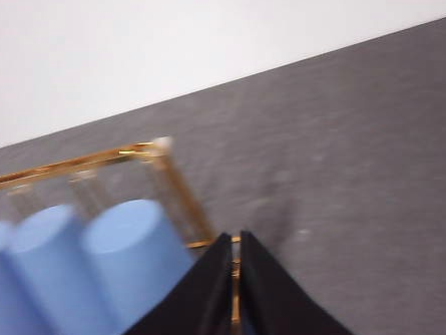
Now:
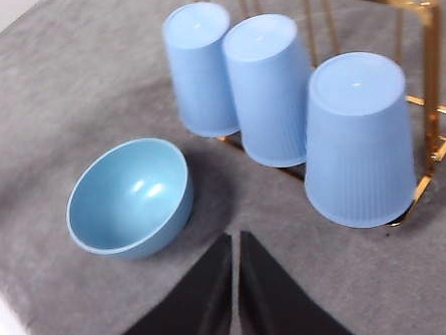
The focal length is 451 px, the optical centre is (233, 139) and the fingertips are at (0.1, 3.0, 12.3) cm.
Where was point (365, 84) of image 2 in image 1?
[132, 221]
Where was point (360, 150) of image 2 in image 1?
[150, 276]
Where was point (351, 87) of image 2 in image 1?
[122, 228]
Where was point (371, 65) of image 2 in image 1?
[133, 207]
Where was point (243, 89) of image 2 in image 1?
[40, 278]
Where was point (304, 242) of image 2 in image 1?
out of view
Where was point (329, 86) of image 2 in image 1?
[105, 234]
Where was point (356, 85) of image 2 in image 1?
[126, 224]
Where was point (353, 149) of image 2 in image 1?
[145, 278]
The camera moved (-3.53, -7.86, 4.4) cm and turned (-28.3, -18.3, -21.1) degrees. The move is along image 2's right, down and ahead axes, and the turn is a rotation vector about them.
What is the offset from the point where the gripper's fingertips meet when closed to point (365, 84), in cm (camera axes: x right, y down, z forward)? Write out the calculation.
Match in image 1: (132, 221)
Lens distortion: small
With the camera's turn undone = (132, 221) rotated by (28.3, 18.3, 21.1) degrees = (296, -20)
Disparity in y = -20 - 84 = -104 px
Pixels from centre = -20 - 139 = -159 px
Depth = (focal length * move down - pixels from centre * move ahead) / disparity = (451 * (-7.86) - (-159) * 4.4) / (-104) = (-3544.86 - (-699.6)) / (-104) = -2845.26 / (-104) = 27.4 cm
Right of the camera = (x - centre x) * depth / focal length = (365 - 233) * 27.4 / 451 = 8.0 cm
Down from the camera = (y - centre y) * depth / focal length = (84 - 139) * 27.4 / 451 = -3.3 cm
From the fingertips = (right, down, depth) - fingertips = (8.0, -3.3, 27.4) - (0.1, 3.0, 12.3) = (7.9, -6.3, 15.1) cm
Between the fingers? no
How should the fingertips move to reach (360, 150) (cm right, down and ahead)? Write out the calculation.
Match in image 1: (150, 276)
Lens distortion: small
With the camera's turn undone = (150, 276) rotated by (28.3, 18.3, 21.1) degrees = (294, 39)
Disparity in y = 39 - 150 = -111 px
Pixels from centre = 39 - 139 = -100 px
Depth = (focal length * move down - pixels from centre * move ahead) / disparity = (451 * (-7.86) - (-100) * 4.4) / (-111) = (-3544.86 - (-440)) / (-111) = -3104.86 / (-111) = 28.0 cm
Right of the camera = (x - centre x) * depth / focal length = (360 - 233) * 28.0 / 451 = 7.9 cm
Down from the camera = (y - centre y) * depth / focal length = (150 - 139) * 28.0 / 451 = 0.7 cm
From the fingertips = (right, down, depth) - fingertips = (7.9, 0.7, 28.0) - (0.1, 3.0, 12.3) = (7.8, -2.3, 15.7) cm
Between the fingers? no
